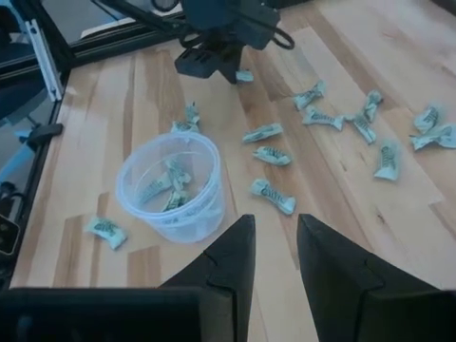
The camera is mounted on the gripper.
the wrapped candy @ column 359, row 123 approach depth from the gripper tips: 303 millimetres
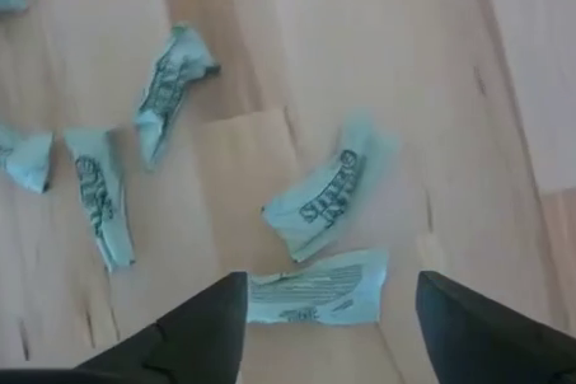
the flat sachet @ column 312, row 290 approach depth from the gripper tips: 37 millimetres
